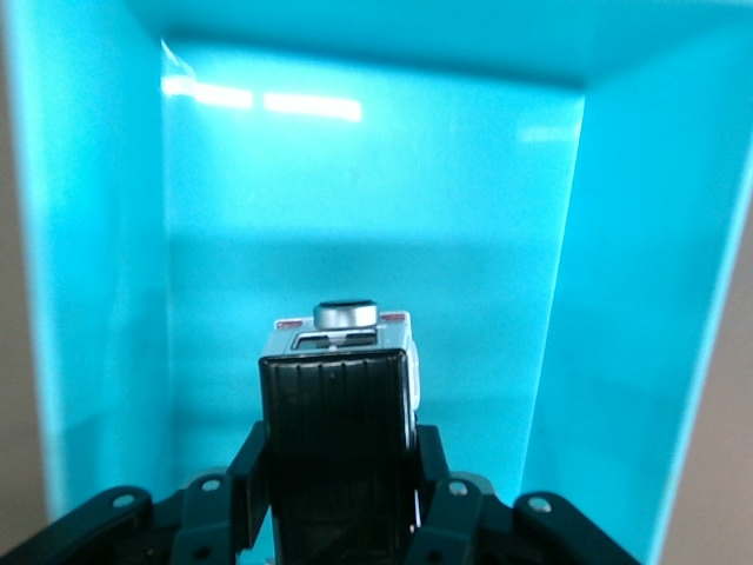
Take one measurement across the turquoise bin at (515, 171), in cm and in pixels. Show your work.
True size ≈ 24.0 cm
Edge pixels: (30, 281), (727, 281)
Apparent size = 727 − 30 = 697 px
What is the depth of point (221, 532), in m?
0.093
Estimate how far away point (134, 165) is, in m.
0.186
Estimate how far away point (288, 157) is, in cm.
23.0
